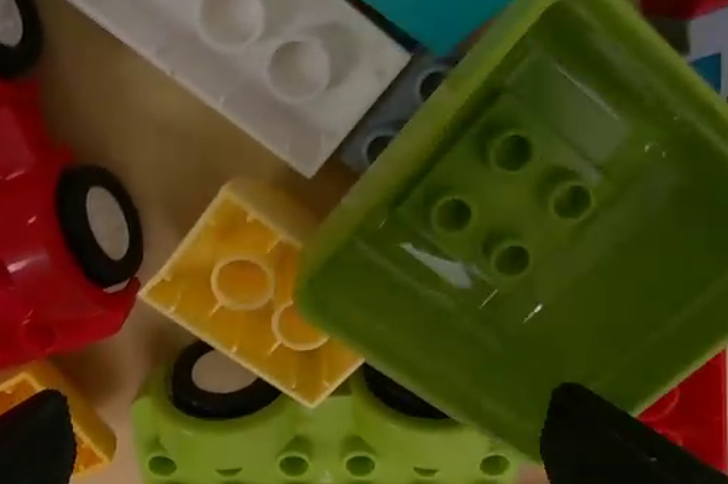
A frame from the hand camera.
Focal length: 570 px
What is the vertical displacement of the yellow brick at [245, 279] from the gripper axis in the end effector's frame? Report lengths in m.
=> 0.008 metres up.
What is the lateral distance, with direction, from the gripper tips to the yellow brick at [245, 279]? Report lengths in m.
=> 0.013 metres to the left.
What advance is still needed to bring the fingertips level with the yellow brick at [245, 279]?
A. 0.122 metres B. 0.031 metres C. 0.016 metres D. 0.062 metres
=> B
